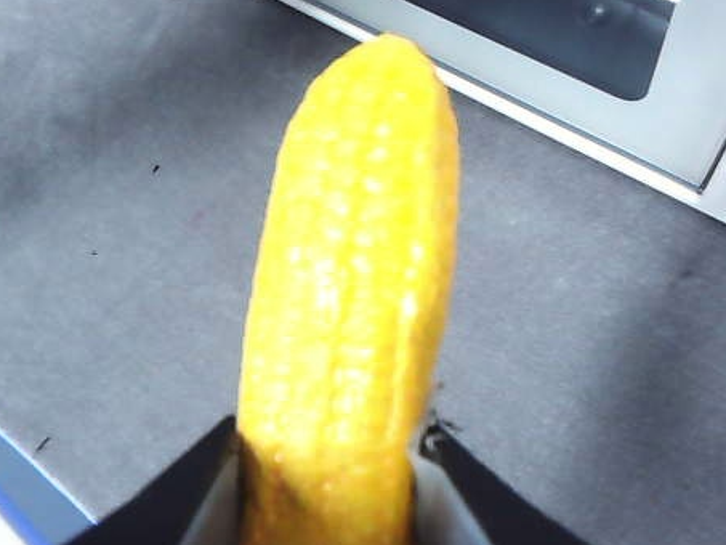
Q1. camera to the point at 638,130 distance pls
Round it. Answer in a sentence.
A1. The point at 638,130 has a depth from the camera of 30 cm.

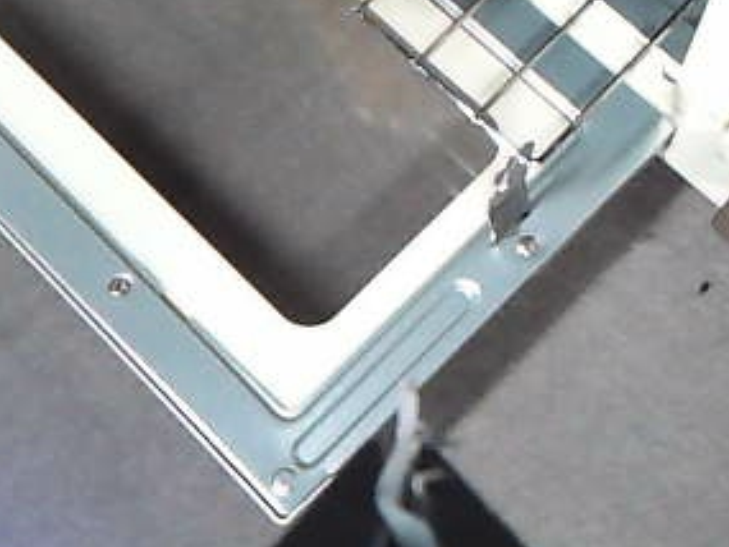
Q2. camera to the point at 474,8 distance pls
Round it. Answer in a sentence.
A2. The point at 474,8 has a depth from the camera of 35 cm.

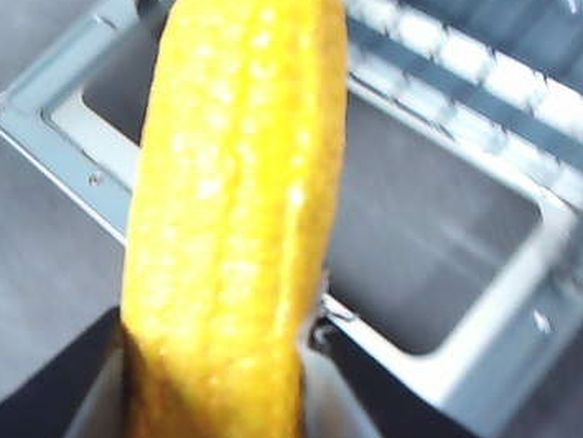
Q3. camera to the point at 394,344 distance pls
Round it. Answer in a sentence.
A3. The point at 394,344 has a depth from the camera of 35 cm.

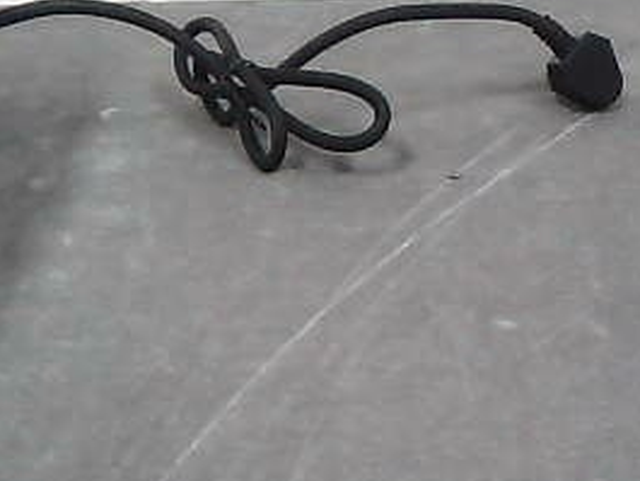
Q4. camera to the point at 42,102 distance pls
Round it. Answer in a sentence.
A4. The point at 42,102 has a depth from the camera of 59 cm.

